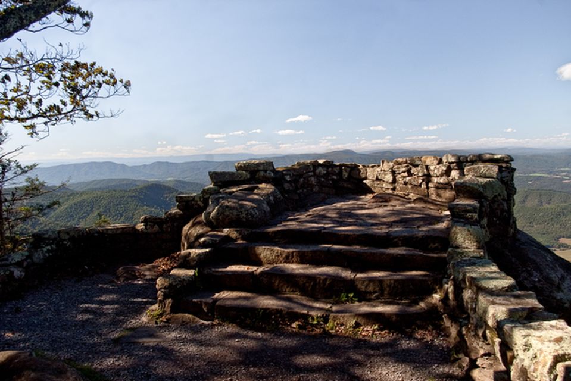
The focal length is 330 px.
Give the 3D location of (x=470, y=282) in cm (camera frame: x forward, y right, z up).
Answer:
(402, 228, -113)

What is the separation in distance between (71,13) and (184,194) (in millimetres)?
6335

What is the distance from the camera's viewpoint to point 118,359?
409cm

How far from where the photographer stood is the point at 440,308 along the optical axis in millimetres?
4547

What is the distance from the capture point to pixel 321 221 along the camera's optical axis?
733cm

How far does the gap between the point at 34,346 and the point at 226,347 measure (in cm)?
266

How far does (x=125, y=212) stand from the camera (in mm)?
61188

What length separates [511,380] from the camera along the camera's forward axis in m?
2.83

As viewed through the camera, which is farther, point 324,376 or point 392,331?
point 392,331

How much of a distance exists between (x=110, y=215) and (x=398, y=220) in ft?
197

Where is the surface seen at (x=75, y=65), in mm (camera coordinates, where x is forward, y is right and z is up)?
(11039, -7087, 4238)

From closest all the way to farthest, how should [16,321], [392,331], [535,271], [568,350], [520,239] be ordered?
[568,350] → [392,331] → [16,321] → [535,271] → [520,239]

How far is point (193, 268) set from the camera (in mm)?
6027

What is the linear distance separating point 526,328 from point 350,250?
9.97ft

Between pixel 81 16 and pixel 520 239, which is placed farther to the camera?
pixel 81 16

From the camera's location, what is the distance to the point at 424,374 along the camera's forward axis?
355 cm

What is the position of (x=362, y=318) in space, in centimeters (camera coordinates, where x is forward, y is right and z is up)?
(456, 108, -178)

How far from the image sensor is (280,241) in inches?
261

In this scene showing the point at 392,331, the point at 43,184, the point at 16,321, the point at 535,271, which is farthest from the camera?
the point at 43,184

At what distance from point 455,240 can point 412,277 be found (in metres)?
1.03

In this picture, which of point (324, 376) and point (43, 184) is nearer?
point (324, 376)

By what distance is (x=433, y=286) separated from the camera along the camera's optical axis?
4.84 m

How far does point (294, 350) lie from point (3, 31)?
6963mm
